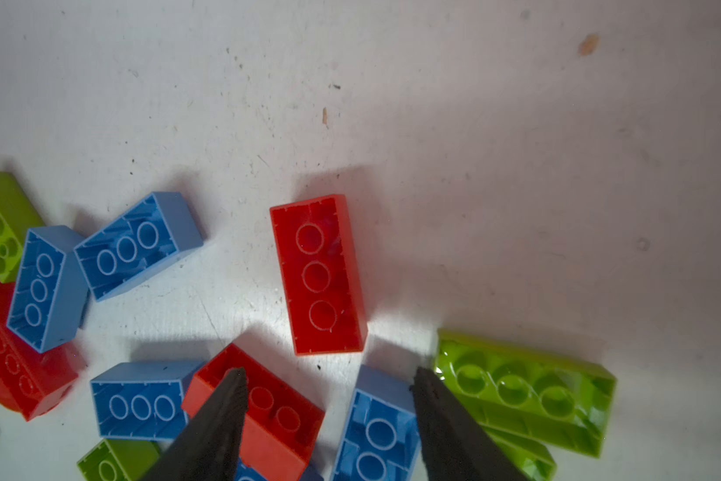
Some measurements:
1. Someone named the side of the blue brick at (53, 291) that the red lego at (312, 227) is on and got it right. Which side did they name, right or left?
right
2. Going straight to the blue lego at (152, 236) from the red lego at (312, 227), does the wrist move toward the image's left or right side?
left
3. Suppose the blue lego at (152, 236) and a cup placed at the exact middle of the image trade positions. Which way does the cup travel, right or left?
left
